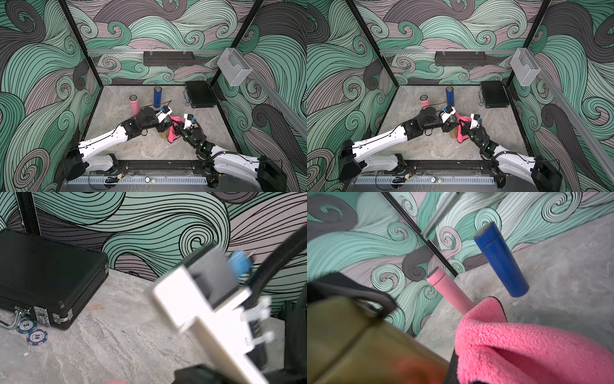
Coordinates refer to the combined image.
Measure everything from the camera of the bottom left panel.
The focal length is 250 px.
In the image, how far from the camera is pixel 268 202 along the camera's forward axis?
0.556m

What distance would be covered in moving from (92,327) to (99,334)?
0.026m

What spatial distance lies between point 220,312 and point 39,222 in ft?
2.493

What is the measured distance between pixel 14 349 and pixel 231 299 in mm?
442

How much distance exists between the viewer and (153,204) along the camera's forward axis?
2.094 feet

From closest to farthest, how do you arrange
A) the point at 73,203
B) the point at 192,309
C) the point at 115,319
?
the point at 192,309
the point at 115,319
the point at 73,203

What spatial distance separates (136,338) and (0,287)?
0.289m

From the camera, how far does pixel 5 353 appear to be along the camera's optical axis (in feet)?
1.444

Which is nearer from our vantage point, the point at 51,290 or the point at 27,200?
the point at 51,290

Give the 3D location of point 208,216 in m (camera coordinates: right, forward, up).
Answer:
(0.122, 0.610, 0.143)

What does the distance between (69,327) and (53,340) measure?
1.59 inches

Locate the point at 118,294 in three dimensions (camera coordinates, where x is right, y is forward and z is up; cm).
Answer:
(-8.7, 60.3, -2.0)

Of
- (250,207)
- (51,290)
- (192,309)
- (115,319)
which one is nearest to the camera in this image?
(192,309)

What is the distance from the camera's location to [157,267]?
719 millimetres

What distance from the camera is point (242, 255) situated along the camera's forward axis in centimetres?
16.3

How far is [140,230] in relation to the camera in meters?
0.683

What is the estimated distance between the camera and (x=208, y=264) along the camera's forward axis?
0.492 ft

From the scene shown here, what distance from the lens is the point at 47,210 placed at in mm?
743

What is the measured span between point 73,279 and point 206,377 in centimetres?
41.7

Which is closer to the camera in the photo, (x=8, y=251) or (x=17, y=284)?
(x=17, y=284)

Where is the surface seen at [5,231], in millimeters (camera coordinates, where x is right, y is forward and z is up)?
(-381, 649, 131)

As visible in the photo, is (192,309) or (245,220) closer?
(192,309)

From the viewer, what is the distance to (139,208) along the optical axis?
65.3cm
